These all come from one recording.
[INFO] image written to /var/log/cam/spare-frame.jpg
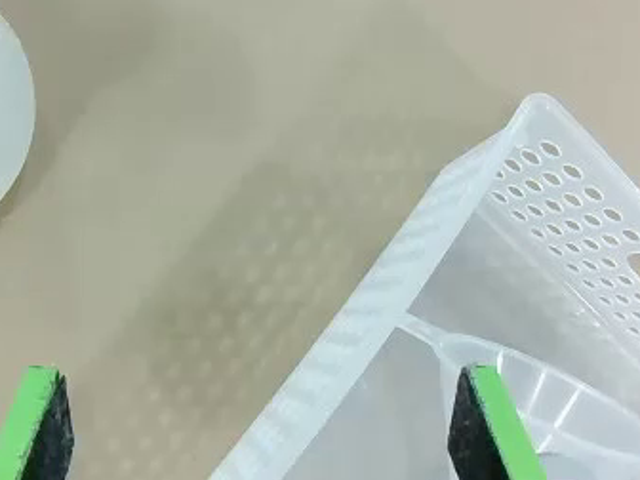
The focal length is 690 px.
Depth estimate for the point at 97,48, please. approx. 10.1 inches
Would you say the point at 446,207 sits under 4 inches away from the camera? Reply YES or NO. NO
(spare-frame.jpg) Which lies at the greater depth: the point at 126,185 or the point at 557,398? the point at 557,398
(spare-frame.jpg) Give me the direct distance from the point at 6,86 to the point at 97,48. approx. 2.1 inches
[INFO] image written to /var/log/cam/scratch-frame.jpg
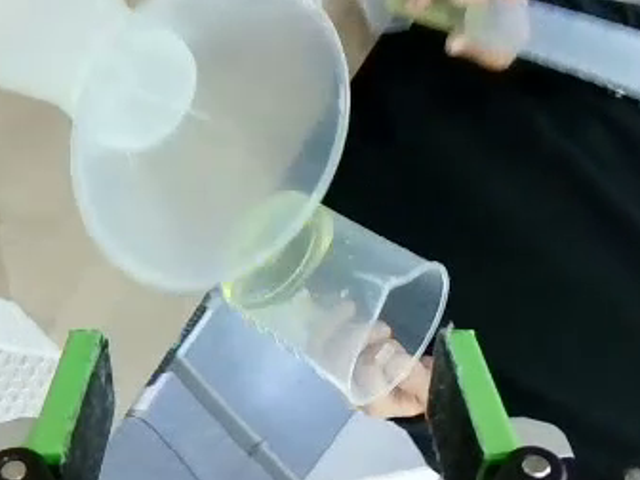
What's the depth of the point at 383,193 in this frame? approx. 23.6 inches
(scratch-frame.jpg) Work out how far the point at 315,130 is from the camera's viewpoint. approx. 9.3 inches
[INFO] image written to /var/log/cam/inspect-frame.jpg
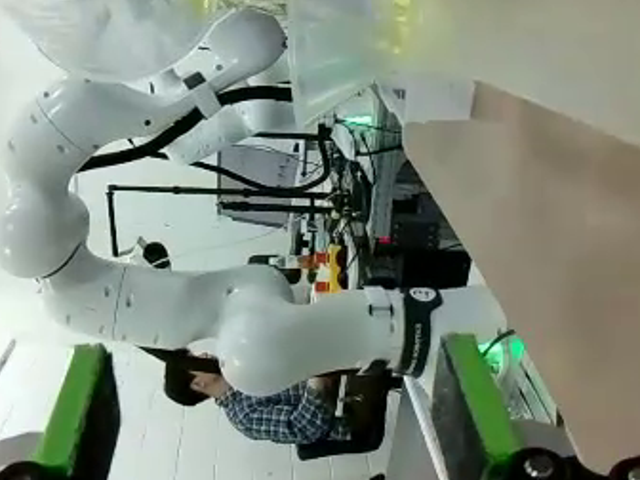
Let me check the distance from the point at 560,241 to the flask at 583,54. approx. 9.2 inches
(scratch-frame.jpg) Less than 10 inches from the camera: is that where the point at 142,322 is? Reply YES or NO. NO
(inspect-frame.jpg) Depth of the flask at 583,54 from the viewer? approx. 12.1 inches
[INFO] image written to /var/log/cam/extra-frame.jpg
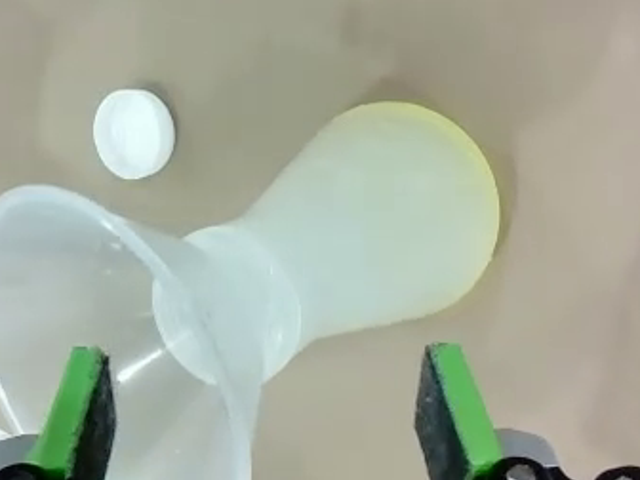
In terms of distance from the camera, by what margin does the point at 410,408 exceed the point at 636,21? approx. 3.7 inches
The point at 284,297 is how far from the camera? approx. 7.7 inches
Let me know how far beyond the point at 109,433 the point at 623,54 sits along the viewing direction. approx. 6.0 inches
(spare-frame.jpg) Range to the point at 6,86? approx. 8.4 inches
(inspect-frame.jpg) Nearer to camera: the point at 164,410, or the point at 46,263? the point at 46,263
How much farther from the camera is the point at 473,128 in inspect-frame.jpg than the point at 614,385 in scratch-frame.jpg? 9.4 inches
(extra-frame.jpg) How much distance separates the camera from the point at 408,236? approx. 10.2 inches
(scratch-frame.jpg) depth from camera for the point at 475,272 approx. 21.5 inches
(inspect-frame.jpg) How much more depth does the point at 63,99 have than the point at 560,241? approx. 12.4 inches
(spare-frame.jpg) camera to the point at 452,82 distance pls approx. 11.8 inches
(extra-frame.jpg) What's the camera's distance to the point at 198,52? approx. 14.8 inches
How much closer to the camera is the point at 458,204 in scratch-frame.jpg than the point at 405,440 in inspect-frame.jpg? 27.1 inches
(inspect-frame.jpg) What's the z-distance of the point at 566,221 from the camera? approx. 20.0 inches
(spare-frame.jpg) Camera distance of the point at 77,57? approx. 10.0 inches
